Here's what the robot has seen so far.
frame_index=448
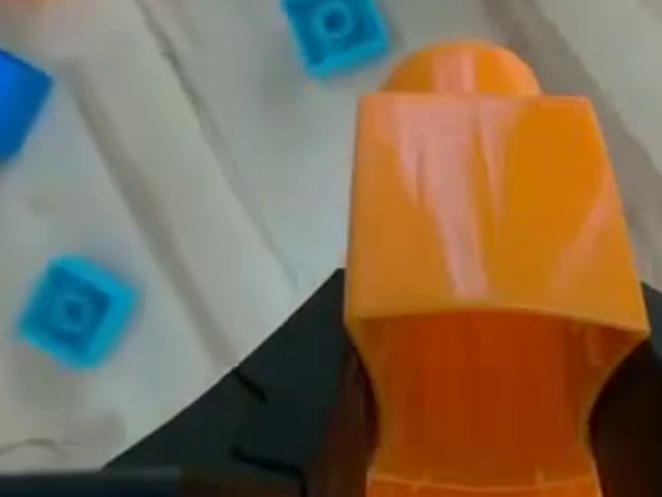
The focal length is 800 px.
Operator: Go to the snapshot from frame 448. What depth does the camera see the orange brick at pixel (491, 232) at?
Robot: About 8.6 cm.
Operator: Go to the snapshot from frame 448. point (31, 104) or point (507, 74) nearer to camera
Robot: Point (507, 74).
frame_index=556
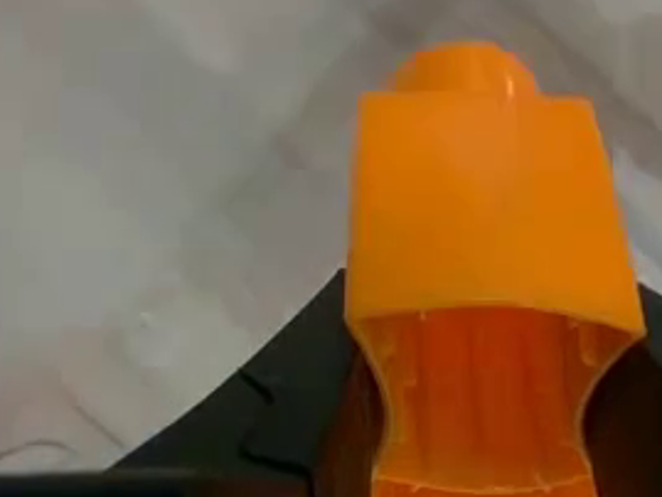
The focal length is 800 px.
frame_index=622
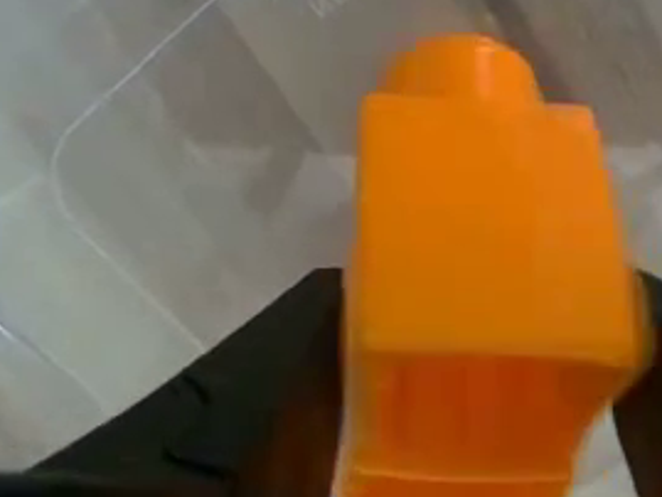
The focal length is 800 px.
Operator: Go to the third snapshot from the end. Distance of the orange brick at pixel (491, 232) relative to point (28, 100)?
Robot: About 28.7 cm.
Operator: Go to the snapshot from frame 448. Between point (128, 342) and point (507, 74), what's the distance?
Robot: 25.9 cm
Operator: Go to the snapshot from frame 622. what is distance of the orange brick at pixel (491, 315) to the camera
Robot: 8.4 cm from the camera.
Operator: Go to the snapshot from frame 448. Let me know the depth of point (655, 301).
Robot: It's 8.9 cm away.
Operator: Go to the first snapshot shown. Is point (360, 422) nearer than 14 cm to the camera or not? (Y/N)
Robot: Y
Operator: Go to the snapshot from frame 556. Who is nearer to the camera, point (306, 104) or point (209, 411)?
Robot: It's point (209, 411).
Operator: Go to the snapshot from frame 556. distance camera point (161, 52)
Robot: Close to 18.4 cm.
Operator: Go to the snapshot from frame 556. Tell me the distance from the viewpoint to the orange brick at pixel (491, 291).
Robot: Depth: 8.0 cm.
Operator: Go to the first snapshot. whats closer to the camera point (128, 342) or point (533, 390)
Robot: Looks like point (533, 390).
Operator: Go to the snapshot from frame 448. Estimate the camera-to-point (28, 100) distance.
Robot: Roughly 33.0 cm from the viewpoint.
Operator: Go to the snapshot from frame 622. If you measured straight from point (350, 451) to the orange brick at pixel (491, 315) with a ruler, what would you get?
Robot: ~2.7 cm
